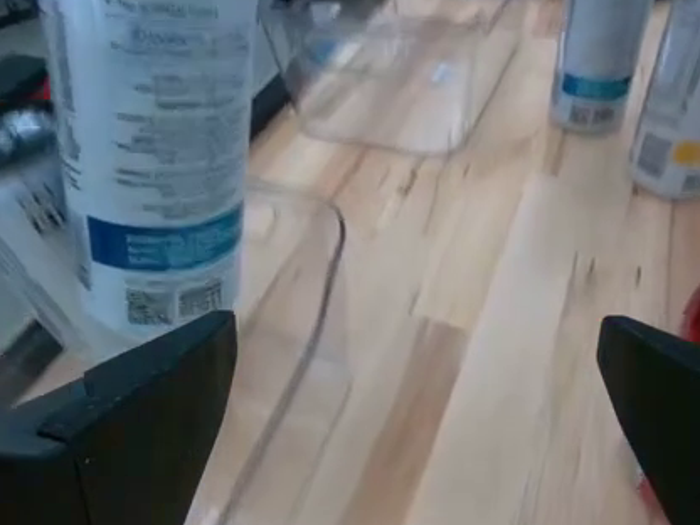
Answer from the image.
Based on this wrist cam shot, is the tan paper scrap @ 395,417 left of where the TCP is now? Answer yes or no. I can't tell, because I don't see any tan paper scrap.
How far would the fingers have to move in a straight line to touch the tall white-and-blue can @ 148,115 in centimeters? I estimate 10.2 cm.
